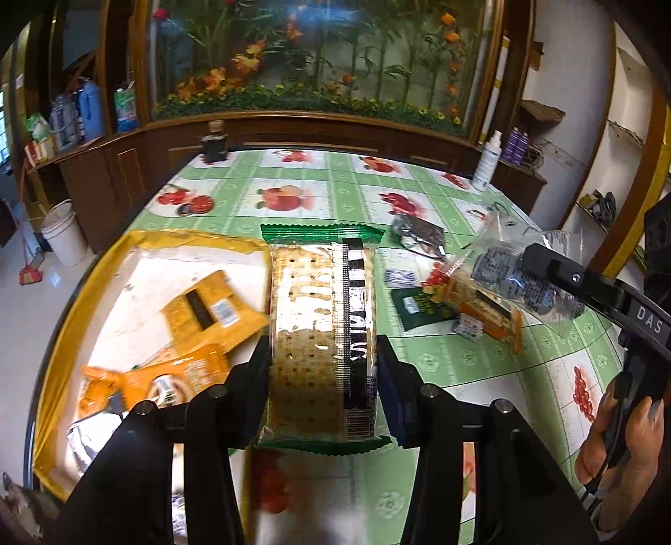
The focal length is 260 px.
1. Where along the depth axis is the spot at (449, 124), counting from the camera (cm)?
111.9cm
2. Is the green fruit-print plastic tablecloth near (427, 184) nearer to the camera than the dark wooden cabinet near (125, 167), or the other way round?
the green fruit-print plastic tablecloth
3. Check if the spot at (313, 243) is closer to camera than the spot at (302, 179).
yes
